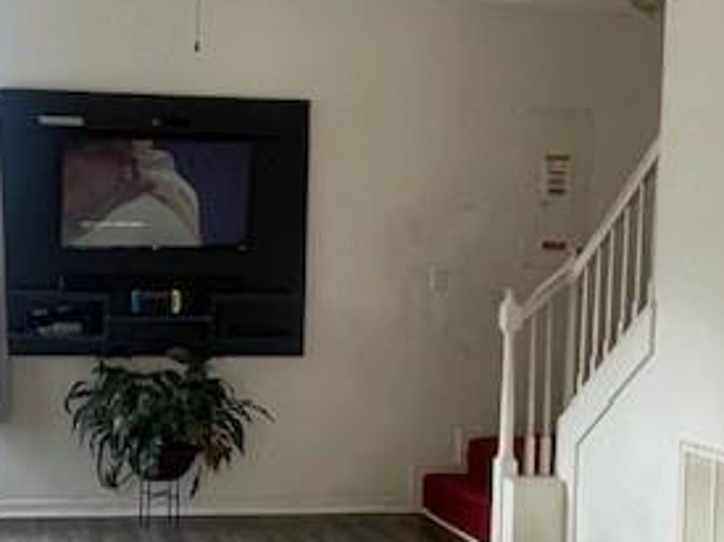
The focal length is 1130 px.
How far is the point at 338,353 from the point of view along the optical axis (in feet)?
20.4

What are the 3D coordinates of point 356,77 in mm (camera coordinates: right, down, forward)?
(-42, -1050, 6235)

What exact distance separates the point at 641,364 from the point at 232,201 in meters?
2.25

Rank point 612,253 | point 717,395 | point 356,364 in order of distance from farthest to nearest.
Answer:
point 356,364, point 612,253, point 717,395

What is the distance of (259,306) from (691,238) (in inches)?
91.3

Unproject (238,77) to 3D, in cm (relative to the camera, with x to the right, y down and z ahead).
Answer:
(-67, -103, 603)

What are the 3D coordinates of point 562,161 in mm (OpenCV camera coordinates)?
(1095, -610, 6626)

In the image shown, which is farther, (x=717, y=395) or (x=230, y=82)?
(x=230, y=82)

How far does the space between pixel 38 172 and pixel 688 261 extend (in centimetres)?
310

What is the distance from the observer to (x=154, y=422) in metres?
5.42

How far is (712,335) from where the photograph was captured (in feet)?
14.5

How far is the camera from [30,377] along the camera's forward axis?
5661 millimetres

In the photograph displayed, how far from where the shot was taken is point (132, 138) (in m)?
5.78

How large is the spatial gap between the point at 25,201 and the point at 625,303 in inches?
115

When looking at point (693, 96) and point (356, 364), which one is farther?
point (356, 364)

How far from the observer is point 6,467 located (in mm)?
5652

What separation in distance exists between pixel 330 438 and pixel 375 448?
267mm

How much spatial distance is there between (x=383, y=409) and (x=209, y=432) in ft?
3.77

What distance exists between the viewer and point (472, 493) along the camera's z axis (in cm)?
579

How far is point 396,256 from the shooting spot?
20.7 feet

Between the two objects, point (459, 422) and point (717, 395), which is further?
point (459, 422)

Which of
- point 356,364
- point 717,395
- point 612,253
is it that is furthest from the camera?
point 356,364

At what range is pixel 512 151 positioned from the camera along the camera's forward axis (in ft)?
21.4
